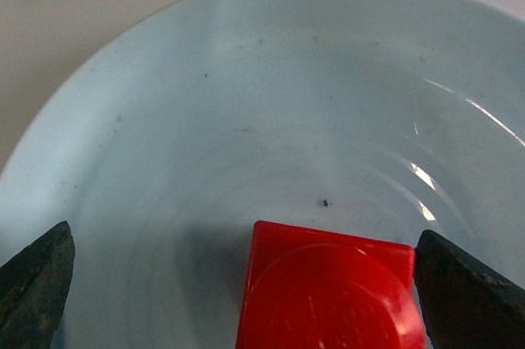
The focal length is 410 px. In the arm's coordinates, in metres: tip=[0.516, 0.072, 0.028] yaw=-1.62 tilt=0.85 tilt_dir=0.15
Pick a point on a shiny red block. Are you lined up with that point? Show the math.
Shiny red block: at (328, 314)
Spot straight below the gripper: (243, 237)
Error right in the image: about 0.018 m
Error up in the image: about -0.015 m
Image right, in the arm's axes = (cos(yaw), sin(yaw)) = (cos(-1.62), sin(-1.62)) = (-0.049, -0.999)
Image up, in the arm's axes = (-sin(yaw), cos(yaw)) = (0.999, -0.049)
Move = error right * image right + error up * image up = 0.018 * (-0.049, -0.999) + (-0.015) * (0.999, -0.049) = (-0.016, -0.017) m
Target = tip + move = (0.516, 0.072) + (-0.016, -0.017) = (0.500, 0.055) m
Length of the move = sqrt((-0.016)^2 + (-0.017)^2) = 0.023 m
Lined up (within 0.02 m)? 0.023 >= 0.02, so no
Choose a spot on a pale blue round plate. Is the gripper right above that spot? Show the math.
Pale blue round plate: at (270, 97)
Spot straight below the gripper: (243, 237)
Error right in the image: about 0.007 m
Error up in the image: about 0.044 m
Image right, in the arm's axes = (cos(yaw), sin(yaw)) = (cos(-1.62), sin(-1.62)) = (-0.049, -0.999)
Image up, in the arm's axes = (-sin(yaw), cos(yaw)) = (0.999, -0.049)
Move = error right * image right + error up * image up = 0.007 * (-0.049, -0.999) + 0.044 * (0.999, -0.049) = (0.044, -0.009) m
Target = tip + move = (0.516, 0.072) + (0.044, -0.009) = (0.560, 0.063) m
Length of the move = sqrt(0.044^2 + (-0.009)^2) = 0.045 m
Lined up (within 0.02 m)? 0.045 >= 0.02, so no
